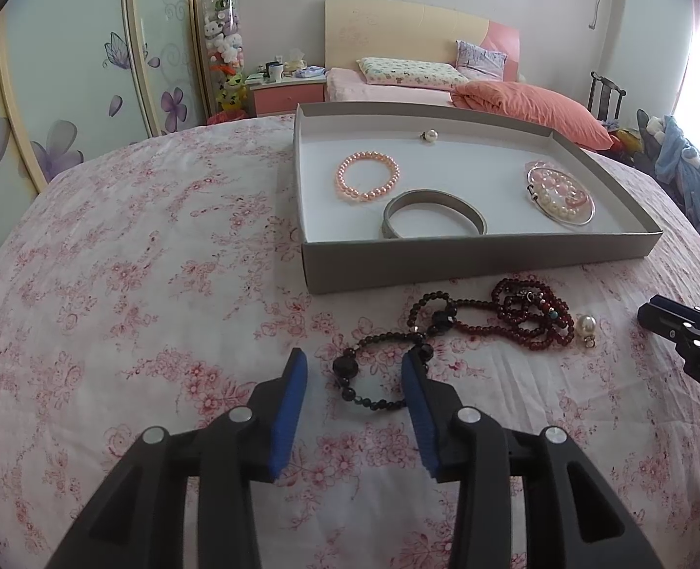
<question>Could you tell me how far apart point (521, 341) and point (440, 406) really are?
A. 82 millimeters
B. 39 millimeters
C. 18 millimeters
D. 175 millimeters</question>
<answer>A</answer>
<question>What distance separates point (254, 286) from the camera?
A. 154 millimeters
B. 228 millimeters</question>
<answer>A</answer>
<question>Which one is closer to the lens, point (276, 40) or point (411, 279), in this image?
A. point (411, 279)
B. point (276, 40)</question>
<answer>A</answer>
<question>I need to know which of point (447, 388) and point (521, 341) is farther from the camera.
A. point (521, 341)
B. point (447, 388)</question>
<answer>A</answer>
